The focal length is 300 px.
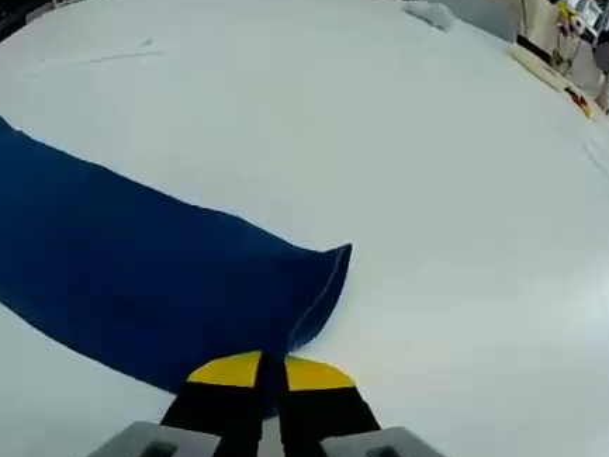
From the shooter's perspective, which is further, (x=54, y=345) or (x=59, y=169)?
(x=59, y=169)

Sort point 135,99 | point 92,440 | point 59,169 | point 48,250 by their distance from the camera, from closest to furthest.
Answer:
point 92,440 < point 48,250 < point 59,169 < point 135,99

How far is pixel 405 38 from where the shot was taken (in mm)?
394

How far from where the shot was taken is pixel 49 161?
156 mm

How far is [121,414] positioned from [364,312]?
4.84 inches

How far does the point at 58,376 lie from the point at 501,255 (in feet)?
0.88

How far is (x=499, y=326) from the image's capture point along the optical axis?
5.62 inches

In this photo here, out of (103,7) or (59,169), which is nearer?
(59,169)

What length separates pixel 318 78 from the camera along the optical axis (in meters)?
0.26

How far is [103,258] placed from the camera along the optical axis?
0.416 ft

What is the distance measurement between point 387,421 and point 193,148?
195 mm

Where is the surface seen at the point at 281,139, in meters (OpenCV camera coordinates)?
(-0.015, -0.061, 0.198)

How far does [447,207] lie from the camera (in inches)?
7.35

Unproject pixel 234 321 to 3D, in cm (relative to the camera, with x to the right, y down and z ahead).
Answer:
(-2.9, 4.0, 12.1)

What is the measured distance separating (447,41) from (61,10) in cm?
108.0

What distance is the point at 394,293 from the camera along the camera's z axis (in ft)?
0.48

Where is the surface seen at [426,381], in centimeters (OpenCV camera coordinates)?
(6.2, 7.4, 12.3)

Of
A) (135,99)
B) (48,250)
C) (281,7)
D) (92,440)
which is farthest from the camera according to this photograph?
(281,7)

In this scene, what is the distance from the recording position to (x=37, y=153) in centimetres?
15.7

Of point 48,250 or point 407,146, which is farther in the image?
point 407,146

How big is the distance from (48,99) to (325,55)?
1.038 feet

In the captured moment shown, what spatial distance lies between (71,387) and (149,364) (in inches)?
1.81

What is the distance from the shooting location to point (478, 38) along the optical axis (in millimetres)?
567
